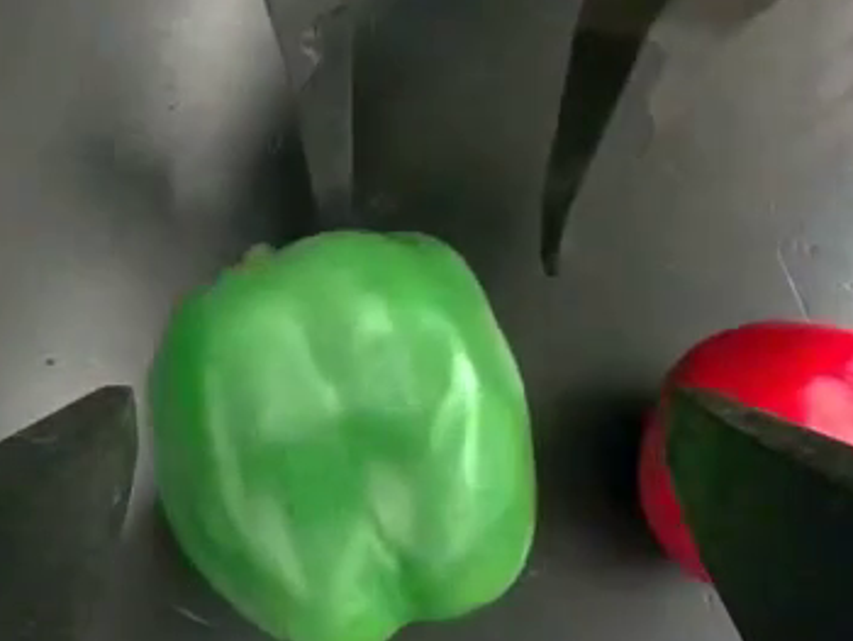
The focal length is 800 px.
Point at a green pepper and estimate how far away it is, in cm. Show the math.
Pixel: (339, 405)
Edges: (286, 249), (395, 629)
Size in pixels = √((395 - 286)² + (629 - 249)²) = 395 px
Actual size ≈ 7.1 cm
Distance from the camera = focal length · actual size / size in pixels = 800 · 7.1 / 395 = 14.4 cm
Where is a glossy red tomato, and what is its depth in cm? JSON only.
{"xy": [805, 371], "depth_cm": 17.4}
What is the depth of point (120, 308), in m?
0.201
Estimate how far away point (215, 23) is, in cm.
23.0
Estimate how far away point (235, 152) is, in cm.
22.0
